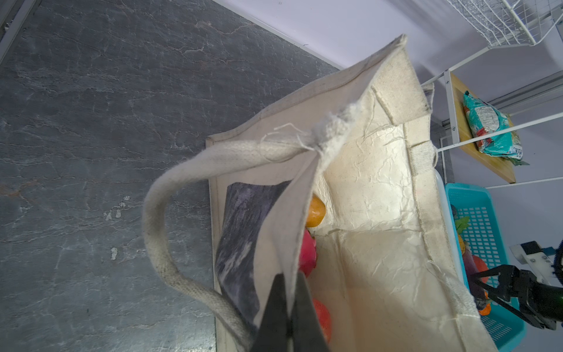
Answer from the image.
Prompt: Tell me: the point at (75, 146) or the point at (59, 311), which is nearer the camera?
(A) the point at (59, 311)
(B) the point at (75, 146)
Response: (A)

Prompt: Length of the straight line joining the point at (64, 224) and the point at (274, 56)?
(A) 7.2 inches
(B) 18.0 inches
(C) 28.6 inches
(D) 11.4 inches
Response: (B)

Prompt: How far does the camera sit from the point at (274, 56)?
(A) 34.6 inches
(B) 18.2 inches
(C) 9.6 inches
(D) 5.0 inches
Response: (B)

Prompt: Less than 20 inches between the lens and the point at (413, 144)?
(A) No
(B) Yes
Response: (B)

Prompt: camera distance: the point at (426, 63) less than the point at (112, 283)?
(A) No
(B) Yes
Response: (A)

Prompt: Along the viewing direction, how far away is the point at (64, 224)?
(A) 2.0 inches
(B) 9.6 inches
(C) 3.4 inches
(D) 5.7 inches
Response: (B)

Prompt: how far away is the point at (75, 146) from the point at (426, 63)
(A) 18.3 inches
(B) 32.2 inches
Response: (B)

